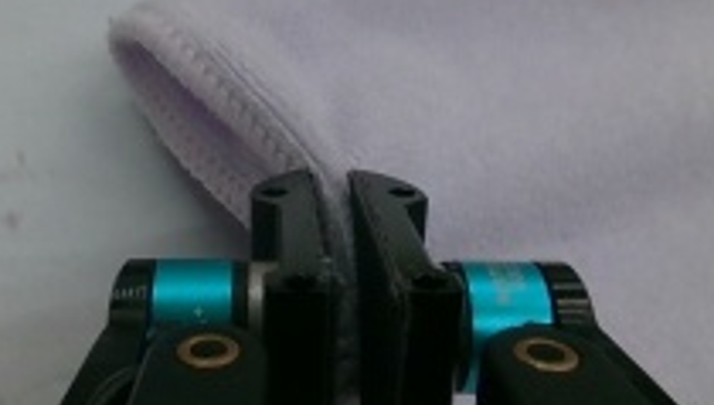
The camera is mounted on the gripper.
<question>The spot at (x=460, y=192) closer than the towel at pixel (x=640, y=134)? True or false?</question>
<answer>True</answer>
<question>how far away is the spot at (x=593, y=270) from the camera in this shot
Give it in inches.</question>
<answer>Estimated at 5.9 inches.</answer>
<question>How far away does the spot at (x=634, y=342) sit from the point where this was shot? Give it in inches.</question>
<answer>Depth: 5.7 inches.</answer>
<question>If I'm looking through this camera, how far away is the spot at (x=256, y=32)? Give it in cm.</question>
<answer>I'd estimate 13.9 centimeters.</answer>
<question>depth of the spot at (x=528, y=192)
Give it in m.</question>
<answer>I'd estimate 0.158 meters.</answer>
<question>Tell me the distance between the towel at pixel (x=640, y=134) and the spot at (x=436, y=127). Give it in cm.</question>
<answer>It comes to 5.4 centimeters.</answer>
